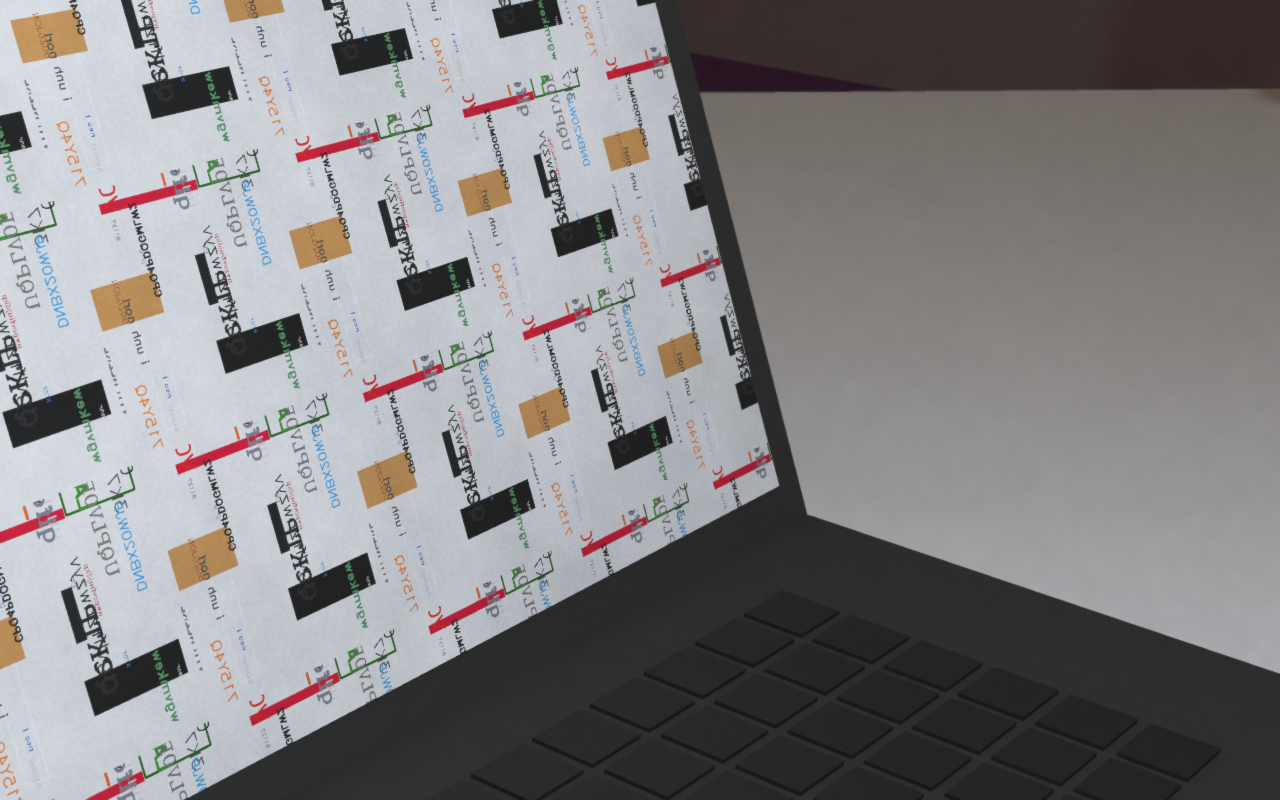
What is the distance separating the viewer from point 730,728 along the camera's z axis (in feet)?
1.57

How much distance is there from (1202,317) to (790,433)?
18.8 centimetres

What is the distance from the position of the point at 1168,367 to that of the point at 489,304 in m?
0.30

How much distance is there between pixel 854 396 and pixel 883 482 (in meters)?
0.07

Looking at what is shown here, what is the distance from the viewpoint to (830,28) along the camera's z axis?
3.79m

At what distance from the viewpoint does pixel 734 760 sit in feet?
1.54

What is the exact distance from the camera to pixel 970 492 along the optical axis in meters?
0.63

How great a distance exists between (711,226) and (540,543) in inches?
4.06

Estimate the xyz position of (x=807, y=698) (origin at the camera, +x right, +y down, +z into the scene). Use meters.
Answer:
(0.036, 0.064, 0.493)

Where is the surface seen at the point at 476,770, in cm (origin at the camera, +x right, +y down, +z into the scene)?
(-3.3, 7.4, 46.0)

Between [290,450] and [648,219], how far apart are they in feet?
0.42

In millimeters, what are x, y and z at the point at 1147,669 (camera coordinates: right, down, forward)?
(114, 60, 514)

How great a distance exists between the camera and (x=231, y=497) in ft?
1.47

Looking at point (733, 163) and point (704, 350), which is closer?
point (704, 350)

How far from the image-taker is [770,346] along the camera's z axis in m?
0.73

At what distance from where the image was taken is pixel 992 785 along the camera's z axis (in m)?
0.46

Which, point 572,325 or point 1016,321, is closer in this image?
point 572,325

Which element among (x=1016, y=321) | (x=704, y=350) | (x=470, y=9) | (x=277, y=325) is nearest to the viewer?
(x=277, y=325)

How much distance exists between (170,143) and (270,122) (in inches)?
1.04

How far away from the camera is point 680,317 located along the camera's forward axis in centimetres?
55.7

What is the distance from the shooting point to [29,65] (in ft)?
1.39

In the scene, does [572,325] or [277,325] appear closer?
[277,325]

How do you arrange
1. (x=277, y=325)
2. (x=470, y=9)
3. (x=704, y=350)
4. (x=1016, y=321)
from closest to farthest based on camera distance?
(x=277, y=325), (x=470, y=9), (x=704, y=350), (x=1016, y=321)
